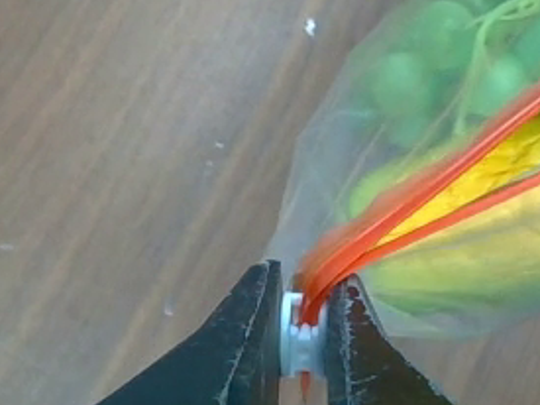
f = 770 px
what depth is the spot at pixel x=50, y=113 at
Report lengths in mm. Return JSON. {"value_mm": 360}
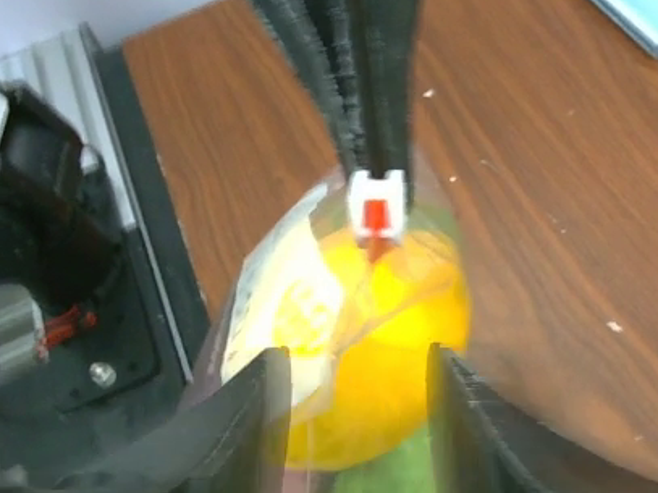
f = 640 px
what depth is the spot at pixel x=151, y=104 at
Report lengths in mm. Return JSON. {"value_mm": 562}
